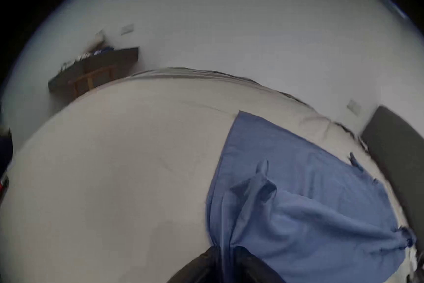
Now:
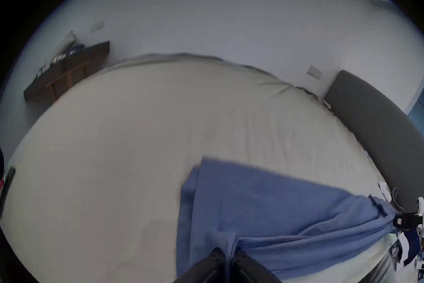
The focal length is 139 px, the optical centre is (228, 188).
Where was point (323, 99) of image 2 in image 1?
[360, 138]
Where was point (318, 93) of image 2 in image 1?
[355, 131]
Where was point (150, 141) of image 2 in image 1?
[115, 261]
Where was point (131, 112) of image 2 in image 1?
[108, 168]
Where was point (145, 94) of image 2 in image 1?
[141, 129]
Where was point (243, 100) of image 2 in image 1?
[289, 154]
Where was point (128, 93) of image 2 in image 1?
[123, 121]
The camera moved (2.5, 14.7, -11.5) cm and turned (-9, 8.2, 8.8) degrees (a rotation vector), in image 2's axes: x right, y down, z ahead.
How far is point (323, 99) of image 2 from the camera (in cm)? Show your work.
Same point in image 1: (360, 138)
Lens distortion: too large to triangulate
Depth ≈ 106.1 cm
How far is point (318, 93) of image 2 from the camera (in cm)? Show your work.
Same point in image 1: (355, 131)
Lens distortion: too large to triangulate
Depth ≈ 108.1 cm
